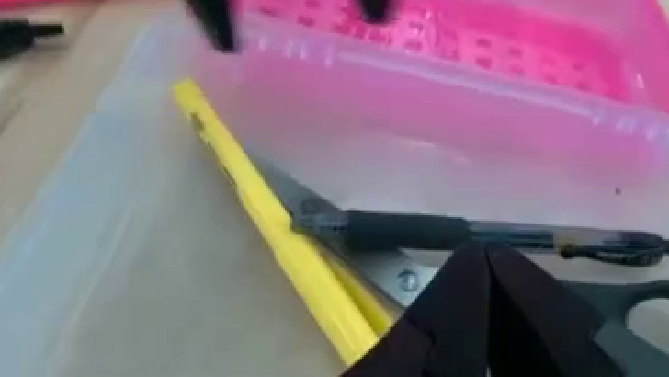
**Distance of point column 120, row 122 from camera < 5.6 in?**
no

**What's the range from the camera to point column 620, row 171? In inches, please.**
8.9

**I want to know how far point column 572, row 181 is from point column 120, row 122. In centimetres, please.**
17.0

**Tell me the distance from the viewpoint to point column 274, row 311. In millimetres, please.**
178

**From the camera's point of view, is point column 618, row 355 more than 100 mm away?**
no

